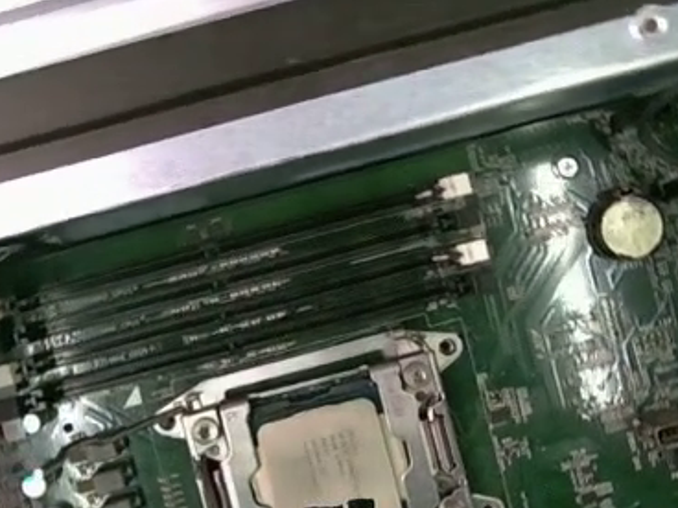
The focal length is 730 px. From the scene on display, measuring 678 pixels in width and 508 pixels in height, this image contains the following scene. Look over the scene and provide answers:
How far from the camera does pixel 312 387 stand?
232 millimetres

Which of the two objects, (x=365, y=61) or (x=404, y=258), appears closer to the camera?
(x=365, y=61)

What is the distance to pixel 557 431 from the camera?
242mm

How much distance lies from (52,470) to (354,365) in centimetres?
10.4

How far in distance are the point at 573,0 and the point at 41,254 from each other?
0.619 ft

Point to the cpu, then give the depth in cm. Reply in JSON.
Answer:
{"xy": [330, 461], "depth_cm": 23.0}

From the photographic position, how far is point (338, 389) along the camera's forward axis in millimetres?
233

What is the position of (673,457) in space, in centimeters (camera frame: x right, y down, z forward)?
(10.9, 6.7, 24.4)

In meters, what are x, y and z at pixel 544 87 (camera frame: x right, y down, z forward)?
(0.025, -0.020, 0.089)

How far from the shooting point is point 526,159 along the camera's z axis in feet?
0.791

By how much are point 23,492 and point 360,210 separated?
0.143 meters

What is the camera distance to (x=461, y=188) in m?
0.223

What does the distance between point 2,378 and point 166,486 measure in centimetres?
6.3

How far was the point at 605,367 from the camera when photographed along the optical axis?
0.797ft

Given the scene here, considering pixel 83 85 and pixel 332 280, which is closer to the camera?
pixel 83 85

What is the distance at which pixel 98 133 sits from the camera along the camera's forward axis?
0.086m

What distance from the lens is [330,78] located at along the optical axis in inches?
3.43

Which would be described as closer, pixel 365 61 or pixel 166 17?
pixel 365 61
